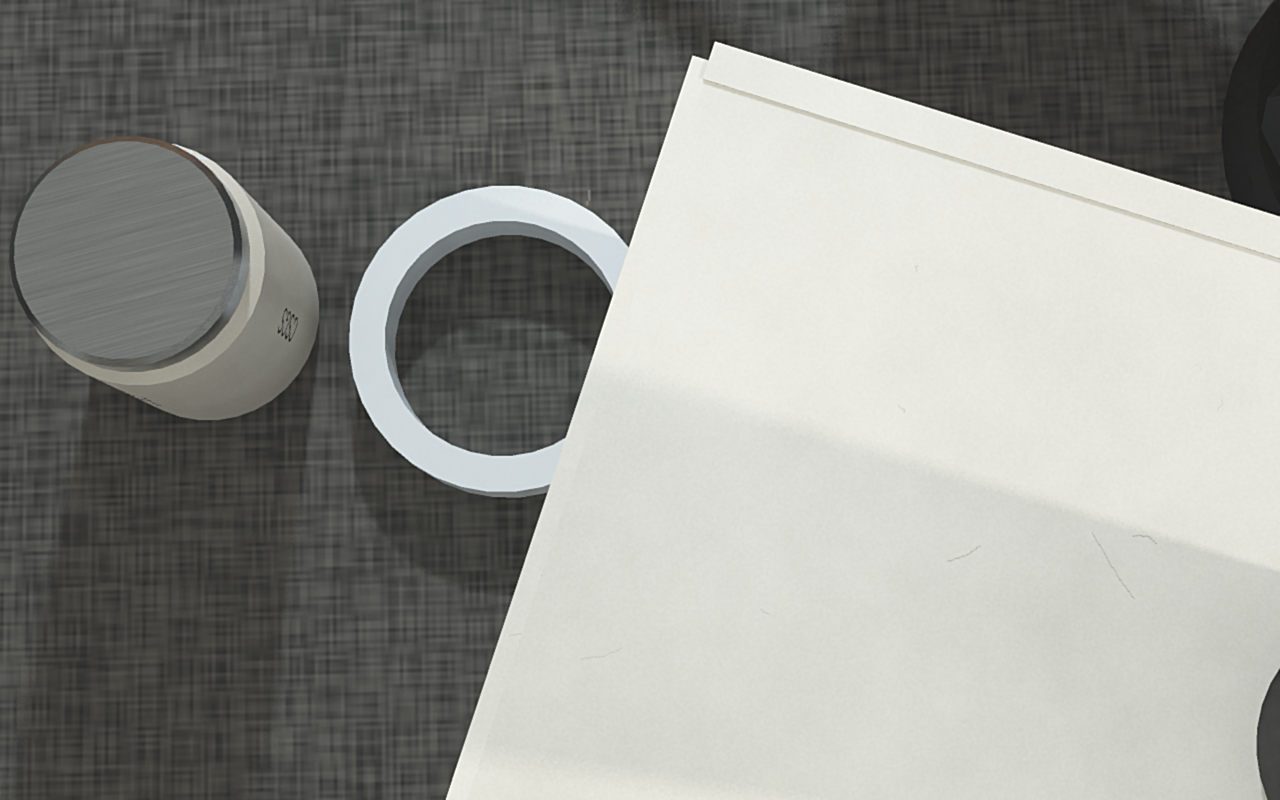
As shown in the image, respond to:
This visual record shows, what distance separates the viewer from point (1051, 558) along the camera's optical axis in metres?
0.445

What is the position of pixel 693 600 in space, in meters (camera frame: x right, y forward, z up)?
(0.011, 0.446, -0.040)

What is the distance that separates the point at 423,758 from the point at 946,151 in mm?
341

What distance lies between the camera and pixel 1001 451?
17.62 inches

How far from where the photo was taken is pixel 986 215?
1.487 ft

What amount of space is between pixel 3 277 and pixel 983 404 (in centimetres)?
40.9

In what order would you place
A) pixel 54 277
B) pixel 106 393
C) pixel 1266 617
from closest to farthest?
pixel 1266 617 → pixel 54 277 → pixel 106 393

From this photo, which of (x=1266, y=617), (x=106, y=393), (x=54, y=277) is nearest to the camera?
(x=1266, y=617)

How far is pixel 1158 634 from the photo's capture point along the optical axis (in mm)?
442

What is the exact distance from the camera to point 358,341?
71.3cm

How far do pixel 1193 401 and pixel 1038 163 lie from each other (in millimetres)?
57

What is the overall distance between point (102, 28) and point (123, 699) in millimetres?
225

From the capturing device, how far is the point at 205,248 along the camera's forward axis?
62.3cm

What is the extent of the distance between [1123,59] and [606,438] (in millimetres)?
357

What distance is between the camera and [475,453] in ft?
2.323

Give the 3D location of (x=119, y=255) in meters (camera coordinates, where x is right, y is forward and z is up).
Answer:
(-0.145, 0.623, 0.040)

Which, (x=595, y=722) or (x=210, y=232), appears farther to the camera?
(x=210, y=232)

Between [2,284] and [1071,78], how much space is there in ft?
1.187

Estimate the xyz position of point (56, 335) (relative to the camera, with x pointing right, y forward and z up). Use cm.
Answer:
(-16.2, 62.1, 1.8)

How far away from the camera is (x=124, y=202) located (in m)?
0.625

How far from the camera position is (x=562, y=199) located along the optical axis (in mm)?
717

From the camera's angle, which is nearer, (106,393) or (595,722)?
(595,722)
